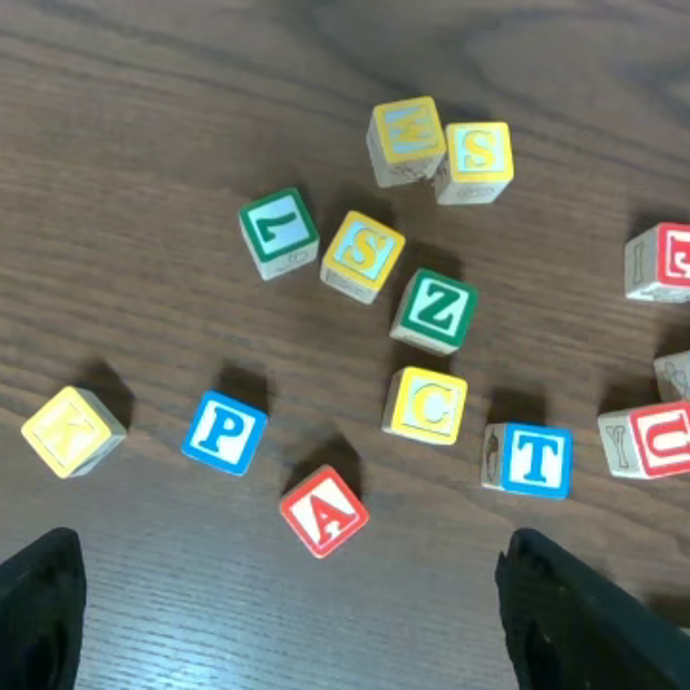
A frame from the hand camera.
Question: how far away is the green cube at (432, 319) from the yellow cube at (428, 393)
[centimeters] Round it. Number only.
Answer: 3

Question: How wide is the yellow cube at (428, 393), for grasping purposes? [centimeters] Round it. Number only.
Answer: 3

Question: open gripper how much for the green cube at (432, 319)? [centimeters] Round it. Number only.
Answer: 3

